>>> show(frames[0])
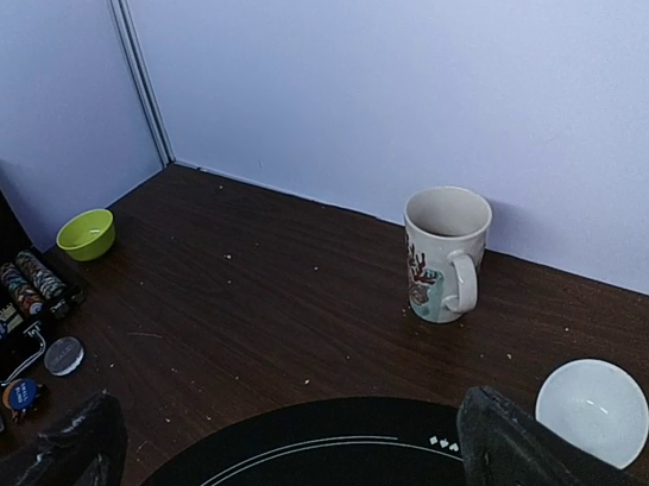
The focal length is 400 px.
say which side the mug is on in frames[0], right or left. right
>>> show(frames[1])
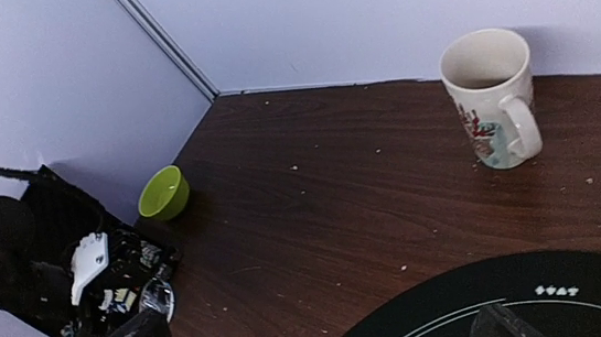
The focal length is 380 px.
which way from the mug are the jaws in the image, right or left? left
